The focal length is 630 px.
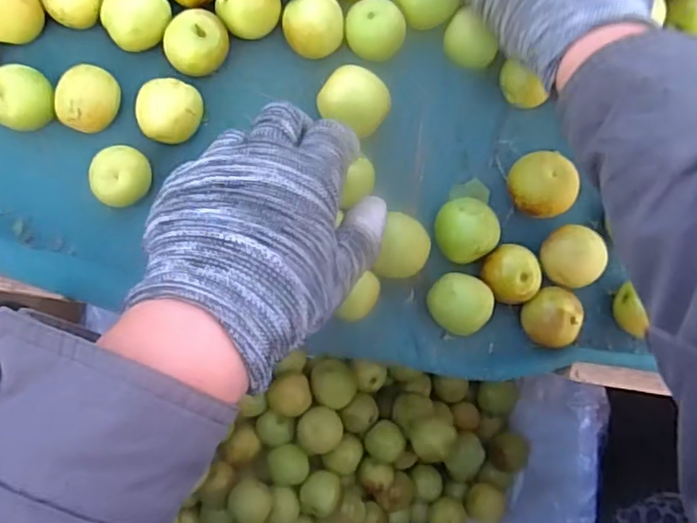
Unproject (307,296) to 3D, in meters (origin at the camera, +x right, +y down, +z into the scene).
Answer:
(-0.016, 0.013, 0.248)

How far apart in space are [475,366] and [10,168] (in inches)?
12.08

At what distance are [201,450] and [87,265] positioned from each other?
18.5 cm

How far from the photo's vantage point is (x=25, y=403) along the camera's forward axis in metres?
0.214

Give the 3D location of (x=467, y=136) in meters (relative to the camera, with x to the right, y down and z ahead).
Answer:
(0.078, -0.082, 0.408)

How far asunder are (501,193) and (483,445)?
0.340 metres

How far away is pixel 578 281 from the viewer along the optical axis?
391 millimetres

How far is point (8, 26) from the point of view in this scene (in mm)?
343

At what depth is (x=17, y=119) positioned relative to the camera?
34.4 cm

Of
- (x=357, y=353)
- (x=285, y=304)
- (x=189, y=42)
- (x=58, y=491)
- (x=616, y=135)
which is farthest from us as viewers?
(x=357, y=353)

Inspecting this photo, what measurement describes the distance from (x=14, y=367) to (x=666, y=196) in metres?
0.258

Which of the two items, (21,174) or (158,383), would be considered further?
(21,174)

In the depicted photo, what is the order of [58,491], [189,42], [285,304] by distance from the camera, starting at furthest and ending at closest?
[189,42], [285,304], [58,491]

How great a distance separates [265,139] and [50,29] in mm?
190

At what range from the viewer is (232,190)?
0.832 ft

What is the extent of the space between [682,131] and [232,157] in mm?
187

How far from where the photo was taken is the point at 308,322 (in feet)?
0.826

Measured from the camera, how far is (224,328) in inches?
8.94

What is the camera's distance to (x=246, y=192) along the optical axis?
9.91 inches

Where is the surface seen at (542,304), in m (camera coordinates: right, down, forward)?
(0.118, 0.026, 0.387)

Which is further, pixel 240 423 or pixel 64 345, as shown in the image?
pixel 240 423

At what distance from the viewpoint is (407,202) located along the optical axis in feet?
1.305

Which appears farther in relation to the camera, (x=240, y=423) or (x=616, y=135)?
(x=240, y=423)
